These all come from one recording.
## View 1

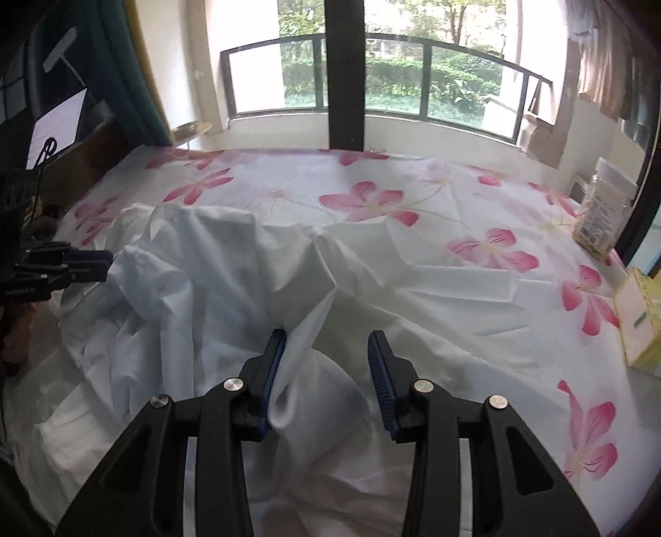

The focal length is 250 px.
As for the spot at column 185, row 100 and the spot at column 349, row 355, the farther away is the spot at column 185, row 100.
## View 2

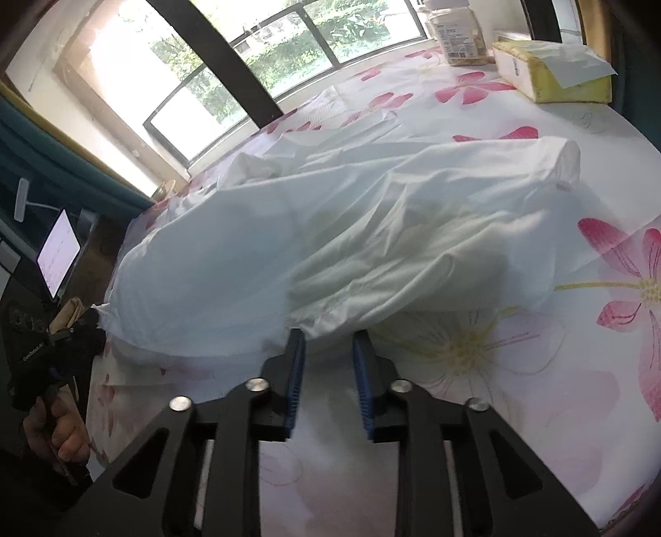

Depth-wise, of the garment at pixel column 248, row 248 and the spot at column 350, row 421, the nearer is the spot at column 350, row 421.
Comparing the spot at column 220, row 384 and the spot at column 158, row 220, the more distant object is the spot at column 158, row 220.
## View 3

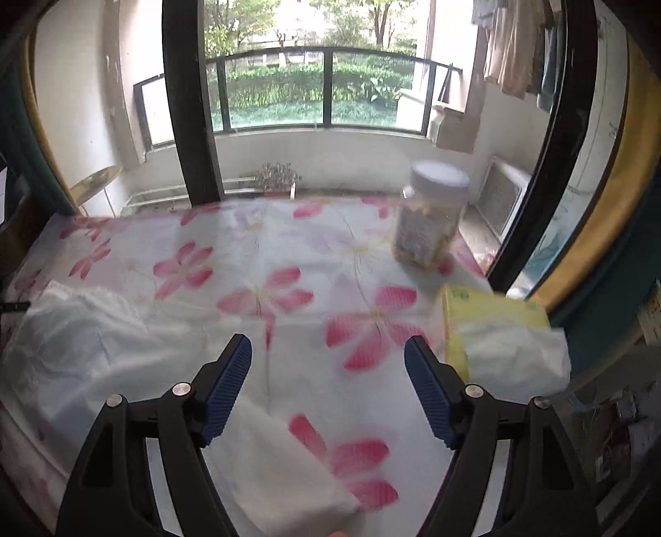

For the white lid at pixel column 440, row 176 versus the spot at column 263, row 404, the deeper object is the white lid at pixel column 440, row 176.
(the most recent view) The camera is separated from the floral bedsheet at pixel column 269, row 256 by 0.308 m.
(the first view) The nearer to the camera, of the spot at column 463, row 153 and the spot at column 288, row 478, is the spot at column 288, row 478.
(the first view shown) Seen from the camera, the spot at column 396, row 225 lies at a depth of 0.218 m.
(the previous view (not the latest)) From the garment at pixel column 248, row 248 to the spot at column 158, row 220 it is 0.545 m.
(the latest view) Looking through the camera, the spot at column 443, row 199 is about 0.224 m away.
